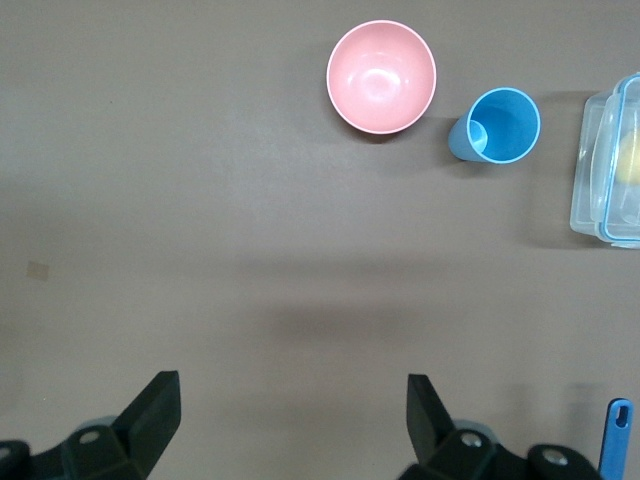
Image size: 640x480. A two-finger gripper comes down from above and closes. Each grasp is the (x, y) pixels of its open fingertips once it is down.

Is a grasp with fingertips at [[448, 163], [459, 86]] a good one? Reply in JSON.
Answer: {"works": false, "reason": "slips"}

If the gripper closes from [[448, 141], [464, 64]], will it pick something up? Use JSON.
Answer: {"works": false, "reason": "slips"}

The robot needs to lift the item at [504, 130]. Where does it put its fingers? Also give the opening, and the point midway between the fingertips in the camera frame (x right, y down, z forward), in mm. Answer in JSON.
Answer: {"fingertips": [[475, 167], [482, 90]], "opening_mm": 90, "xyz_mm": [186, -133, 458]}

